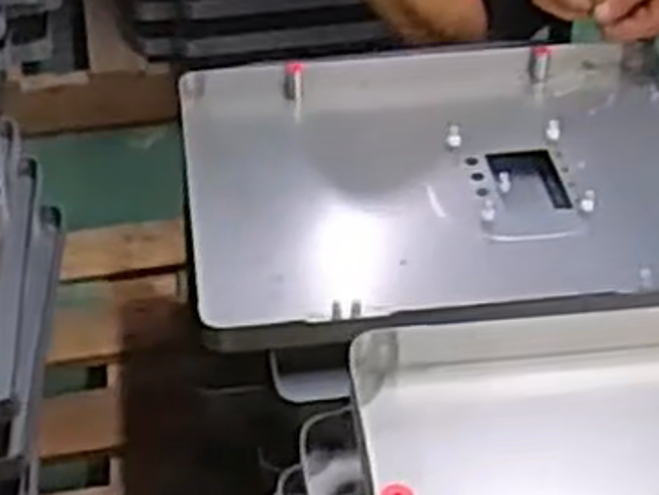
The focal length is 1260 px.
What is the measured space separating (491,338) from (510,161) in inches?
15.75

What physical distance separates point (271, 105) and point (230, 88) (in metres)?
0.047

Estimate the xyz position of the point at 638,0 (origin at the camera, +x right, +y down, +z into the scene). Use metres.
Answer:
(0.287, -0.230, 1.172)

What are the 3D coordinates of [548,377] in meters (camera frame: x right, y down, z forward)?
(0.126, 0.075, 0.725)

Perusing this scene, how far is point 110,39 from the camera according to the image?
1781 mm

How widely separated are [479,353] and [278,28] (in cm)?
96.6

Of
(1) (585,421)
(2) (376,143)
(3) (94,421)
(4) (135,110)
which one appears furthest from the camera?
(4) (135,110)

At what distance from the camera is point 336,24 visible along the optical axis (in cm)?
159.3

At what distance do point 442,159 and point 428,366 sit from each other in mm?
388

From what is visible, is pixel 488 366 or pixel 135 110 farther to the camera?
pixel 135 110

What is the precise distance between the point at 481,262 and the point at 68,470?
0.568m

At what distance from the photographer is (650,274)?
98.4cm

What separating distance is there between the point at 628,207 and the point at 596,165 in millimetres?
62

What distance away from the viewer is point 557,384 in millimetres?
724

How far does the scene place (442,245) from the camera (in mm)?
1025

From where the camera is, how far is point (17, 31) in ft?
5.686

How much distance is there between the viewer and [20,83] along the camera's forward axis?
1718 mm

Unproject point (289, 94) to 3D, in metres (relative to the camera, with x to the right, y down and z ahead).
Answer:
(-0.038, -0.145, 1.188)

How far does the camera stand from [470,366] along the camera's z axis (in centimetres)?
74.9

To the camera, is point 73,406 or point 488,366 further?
point 73,406

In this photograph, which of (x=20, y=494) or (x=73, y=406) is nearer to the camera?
(x=20, y=494)

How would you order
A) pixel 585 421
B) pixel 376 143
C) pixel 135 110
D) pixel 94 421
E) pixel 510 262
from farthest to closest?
pixel 135 110, pixel 94 421, pixel 376 143, pixel 510 262, pixel 585 421

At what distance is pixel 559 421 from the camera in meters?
0.731
